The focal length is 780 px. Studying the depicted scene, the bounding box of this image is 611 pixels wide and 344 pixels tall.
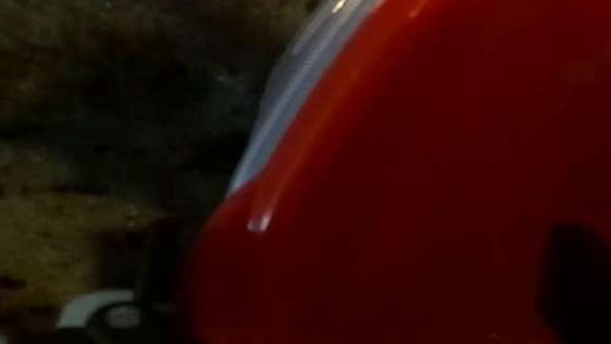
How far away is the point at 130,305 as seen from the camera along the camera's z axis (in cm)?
12.1

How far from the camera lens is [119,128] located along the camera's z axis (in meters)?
0.226

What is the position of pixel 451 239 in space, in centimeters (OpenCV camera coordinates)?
(3.3, 1.5, 18.5)

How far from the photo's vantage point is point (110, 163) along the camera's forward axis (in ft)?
0.751

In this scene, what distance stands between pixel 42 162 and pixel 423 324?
116mm

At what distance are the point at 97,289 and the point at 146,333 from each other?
0.139m

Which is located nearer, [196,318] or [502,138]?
[196,318]

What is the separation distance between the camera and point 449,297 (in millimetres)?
190

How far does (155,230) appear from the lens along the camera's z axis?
150 mm

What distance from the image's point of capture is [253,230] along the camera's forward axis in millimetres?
140

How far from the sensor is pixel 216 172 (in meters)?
0.242

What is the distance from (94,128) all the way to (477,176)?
109mm

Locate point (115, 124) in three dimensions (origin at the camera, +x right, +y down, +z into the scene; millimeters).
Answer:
(-56, -14, 225)

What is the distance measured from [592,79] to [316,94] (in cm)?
7.5

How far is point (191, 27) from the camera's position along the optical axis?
0.221m

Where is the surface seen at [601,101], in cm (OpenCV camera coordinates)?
(6.6, -1.6, 18.5)

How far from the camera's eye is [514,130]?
0.588 feet

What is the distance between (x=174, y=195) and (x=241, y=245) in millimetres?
103

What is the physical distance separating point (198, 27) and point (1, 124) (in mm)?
62
